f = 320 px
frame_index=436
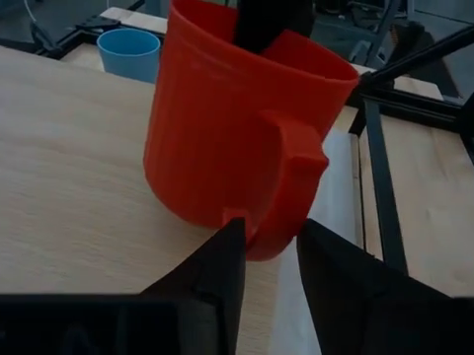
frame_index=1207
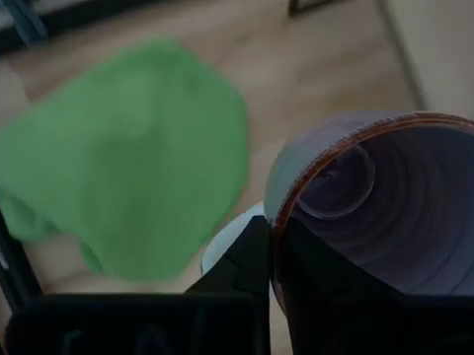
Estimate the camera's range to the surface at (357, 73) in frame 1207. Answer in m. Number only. 0.346
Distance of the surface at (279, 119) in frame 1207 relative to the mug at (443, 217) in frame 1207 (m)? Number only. 0.228
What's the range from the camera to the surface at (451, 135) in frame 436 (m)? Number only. 0.591
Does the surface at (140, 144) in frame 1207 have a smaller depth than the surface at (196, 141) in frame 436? no
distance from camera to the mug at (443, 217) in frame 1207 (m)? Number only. 0.128
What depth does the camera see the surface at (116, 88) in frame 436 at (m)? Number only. 0.270
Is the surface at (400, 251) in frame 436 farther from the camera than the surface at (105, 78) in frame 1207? no
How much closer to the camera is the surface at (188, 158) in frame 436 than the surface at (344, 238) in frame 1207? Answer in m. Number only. 0.022
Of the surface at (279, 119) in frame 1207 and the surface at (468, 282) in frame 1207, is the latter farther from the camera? no
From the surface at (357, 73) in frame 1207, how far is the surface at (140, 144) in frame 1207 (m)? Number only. 0.243
